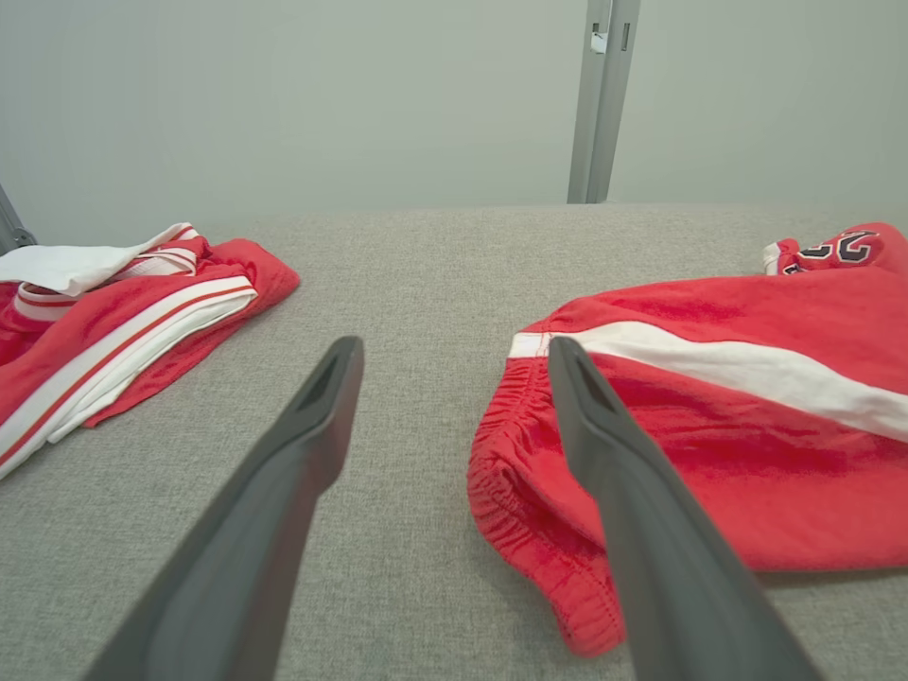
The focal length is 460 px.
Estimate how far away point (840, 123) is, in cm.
69.8
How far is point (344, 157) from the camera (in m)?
0.733
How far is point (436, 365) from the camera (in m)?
0.257
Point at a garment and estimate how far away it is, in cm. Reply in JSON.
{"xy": [839, 410], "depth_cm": 17.5}
